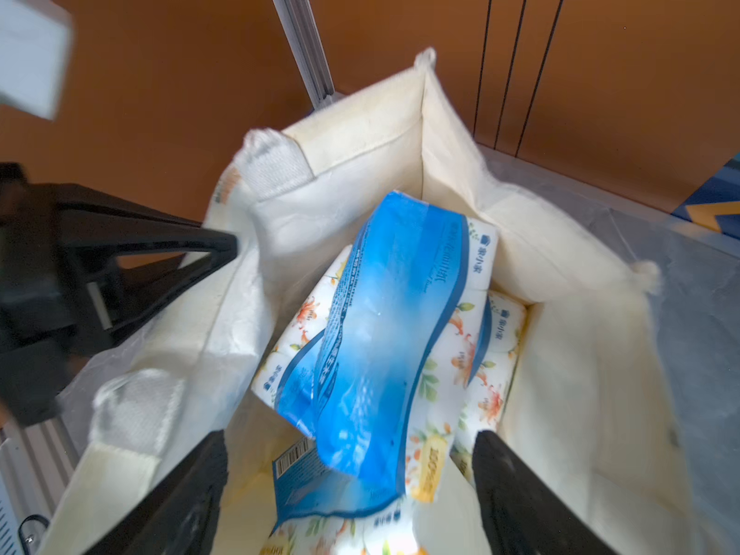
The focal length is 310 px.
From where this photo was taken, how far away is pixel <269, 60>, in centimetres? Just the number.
55.8
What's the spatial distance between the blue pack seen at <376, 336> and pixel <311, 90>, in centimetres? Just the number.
63.4
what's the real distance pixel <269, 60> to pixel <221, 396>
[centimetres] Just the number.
58.7
